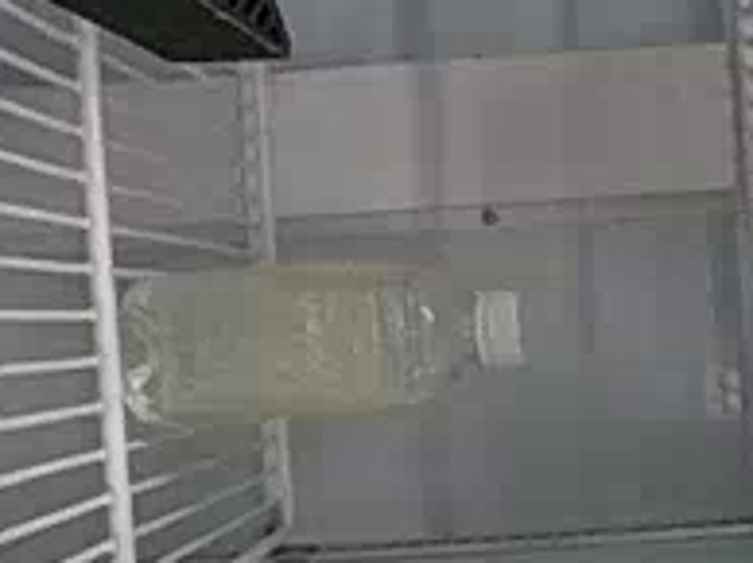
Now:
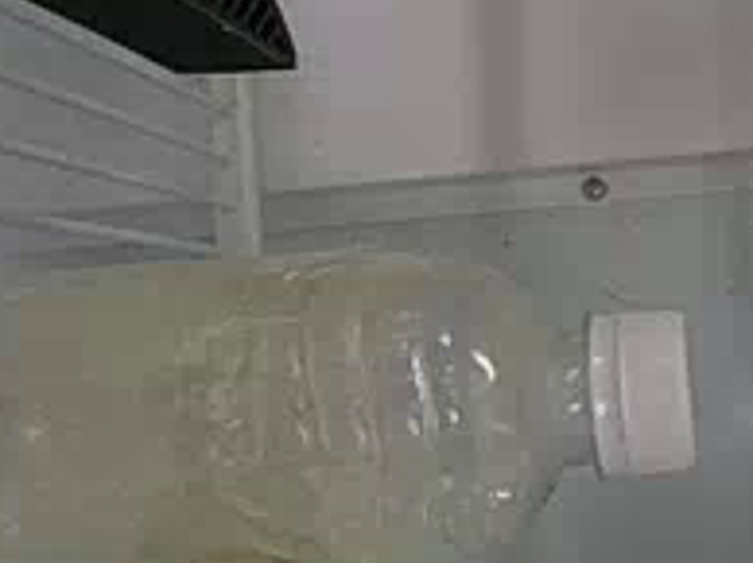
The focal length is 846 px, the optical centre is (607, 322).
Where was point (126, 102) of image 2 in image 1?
[190, 160]
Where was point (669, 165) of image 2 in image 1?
[536, 205]
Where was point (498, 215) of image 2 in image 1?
[429, 234]
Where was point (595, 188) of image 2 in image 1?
[490, 218]
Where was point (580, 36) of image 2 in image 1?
[481, 126]
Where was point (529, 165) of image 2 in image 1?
[449, 204]
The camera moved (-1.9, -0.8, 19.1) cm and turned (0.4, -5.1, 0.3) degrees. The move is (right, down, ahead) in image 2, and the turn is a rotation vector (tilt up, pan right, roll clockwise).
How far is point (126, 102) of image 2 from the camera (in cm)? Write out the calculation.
Same point in image 1: (190, 160)
Lens distortion: small
With the camera's turn undone = (190, 160) rotated by (-0.4, 5.1, -0.3) degrees = (280, 174)
Parallax in x = 280 - 126 = 154 px
Pixels from centre = 280 - 607 = -327 px
Depth = (focal length * move right - pixels from centre * move ahead) / parallax = (846 * (-1.9) - (-327) * 19.1) / 154 = (-1607.4 - (-6245.7)) / 154 = 4638.3 / 154 = 30.1 cm
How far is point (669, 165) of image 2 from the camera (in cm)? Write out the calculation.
Same point in image 1: (536, 205)
Lens distortion: small
With the camera's turn undone = (536, 205) rotated by (-0.4, 5.1, -0.3) degrees = (611, 212)
Parallax in x = 611 - 669 = -58 px
Pixels from centre = 611 - 607 = 4 px
Depth = (focal length * move right - pixels from centre * move ahead) / parallax = (846 * (-1.9) - 4 * 19.1) / (-58) = (-1607.4 - 76.4) / (-58) = -1683.8 / (-58) = 29.0 cm
